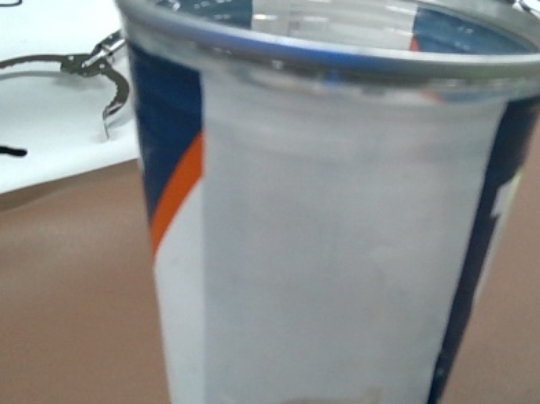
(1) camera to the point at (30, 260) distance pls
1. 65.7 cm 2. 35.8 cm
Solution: 2
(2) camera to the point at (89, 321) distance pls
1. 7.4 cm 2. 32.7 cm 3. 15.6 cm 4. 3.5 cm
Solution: 2
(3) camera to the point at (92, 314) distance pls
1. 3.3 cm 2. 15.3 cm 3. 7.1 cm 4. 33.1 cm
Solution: 4
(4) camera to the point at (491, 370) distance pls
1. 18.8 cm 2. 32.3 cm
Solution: 2
